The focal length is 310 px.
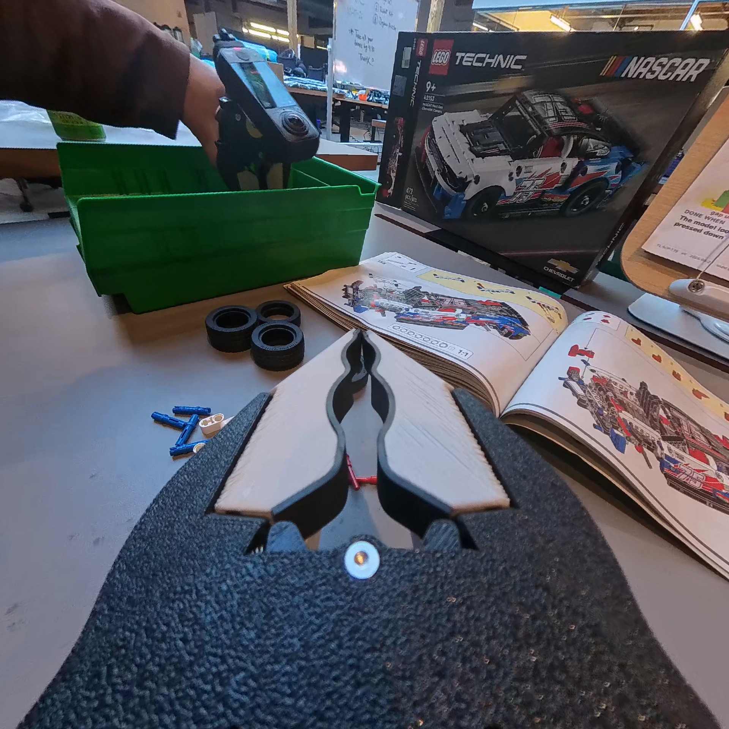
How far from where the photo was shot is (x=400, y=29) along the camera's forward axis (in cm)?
260.8

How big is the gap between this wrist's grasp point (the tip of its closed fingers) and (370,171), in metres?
0.757

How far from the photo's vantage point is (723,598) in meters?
0.165

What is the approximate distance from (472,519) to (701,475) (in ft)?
0.887

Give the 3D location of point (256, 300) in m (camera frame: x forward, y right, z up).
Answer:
(0.332, -0.117, 0.069)

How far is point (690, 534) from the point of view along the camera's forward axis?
0.601 ft

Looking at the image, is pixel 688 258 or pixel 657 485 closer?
pixel 657 485

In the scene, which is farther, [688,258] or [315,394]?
[688,258]

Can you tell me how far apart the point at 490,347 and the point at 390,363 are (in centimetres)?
17.3

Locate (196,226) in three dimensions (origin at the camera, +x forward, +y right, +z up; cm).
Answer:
(26.6, -14.6, 12.0)

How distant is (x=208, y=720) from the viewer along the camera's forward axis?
0.037 meters

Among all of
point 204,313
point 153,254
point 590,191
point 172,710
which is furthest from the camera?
point 590,191

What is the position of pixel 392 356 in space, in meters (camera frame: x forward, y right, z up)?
(0.114, 0.011, 0.003)

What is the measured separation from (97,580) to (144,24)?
17.42 inches

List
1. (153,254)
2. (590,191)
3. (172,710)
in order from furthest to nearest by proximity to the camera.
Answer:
(590,191)
(153,254)
(172,710)

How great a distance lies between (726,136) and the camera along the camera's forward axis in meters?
0.303

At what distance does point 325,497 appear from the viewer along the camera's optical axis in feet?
0.226

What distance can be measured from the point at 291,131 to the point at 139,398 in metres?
0.262

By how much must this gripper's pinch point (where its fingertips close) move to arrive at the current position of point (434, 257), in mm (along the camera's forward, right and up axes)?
(327, 110, 154)

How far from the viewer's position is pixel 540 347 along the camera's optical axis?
0.282m

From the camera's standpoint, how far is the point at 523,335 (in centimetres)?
28.0

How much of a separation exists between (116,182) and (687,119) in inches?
25.29

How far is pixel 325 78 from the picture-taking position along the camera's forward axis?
9.707ft

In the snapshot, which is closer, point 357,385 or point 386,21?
point 357,385

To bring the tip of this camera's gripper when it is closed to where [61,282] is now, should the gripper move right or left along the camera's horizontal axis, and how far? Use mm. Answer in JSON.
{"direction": "left", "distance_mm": 309}

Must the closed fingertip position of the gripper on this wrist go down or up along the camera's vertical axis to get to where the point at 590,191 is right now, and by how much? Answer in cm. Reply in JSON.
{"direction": "up", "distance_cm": 21.3}

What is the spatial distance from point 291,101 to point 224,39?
0.273 feet
